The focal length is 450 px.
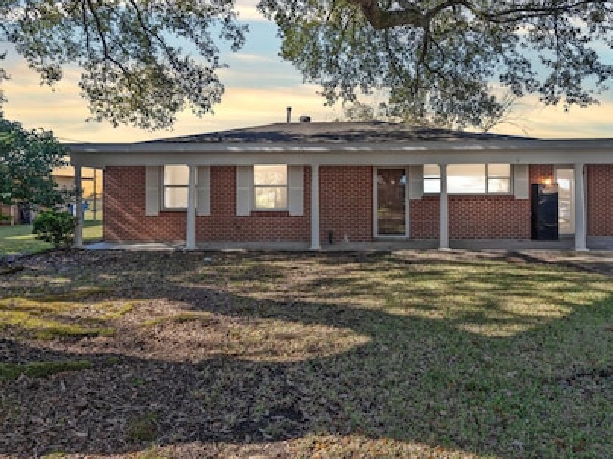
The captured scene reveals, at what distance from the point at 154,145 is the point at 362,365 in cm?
938

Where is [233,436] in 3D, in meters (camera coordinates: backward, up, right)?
(-3.04, -1.33, -0.46)

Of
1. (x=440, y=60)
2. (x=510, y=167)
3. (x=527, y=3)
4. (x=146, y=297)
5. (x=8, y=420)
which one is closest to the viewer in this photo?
(x=8, y=420)

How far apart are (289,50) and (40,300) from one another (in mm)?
7656

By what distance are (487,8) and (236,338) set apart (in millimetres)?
8386

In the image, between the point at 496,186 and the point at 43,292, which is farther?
the point at 496,186

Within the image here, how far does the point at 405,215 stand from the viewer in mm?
13173

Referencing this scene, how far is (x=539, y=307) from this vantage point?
6.25 m

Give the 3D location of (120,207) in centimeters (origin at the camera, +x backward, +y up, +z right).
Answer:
(-1336, 69, -541)

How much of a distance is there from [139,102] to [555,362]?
11340mm

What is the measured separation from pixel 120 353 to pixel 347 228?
30.4ft

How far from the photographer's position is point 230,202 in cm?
1327

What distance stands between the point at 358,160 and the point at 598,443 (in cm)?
940

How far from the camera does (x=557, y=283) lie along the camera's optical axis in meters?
7.81

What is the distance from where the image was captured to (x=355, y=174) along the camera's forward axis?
13039 mm

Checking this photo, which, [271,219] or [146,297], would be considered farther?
[271,219]

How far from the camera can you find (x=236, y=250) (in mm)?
12436

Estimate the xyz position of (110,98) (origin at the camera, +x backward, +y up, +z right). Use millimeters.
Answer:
(-11916, 3535, -5216)

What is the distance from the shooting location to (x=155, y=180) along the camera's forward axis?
1317 cm

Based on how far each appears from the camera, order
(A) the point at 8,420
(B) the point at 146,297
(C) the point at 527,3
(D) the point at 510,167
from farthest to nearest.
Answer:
(D) the point at 510,167
(C) the point at 527,3
(B) the point at 146,297
(A) the point at 8,420

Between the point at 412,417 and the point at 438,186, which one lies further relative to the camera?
the point at 438,186

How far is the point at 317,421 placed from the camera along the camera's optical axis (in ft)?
10.6

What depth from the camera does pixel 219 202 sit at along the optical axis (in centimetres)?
1329
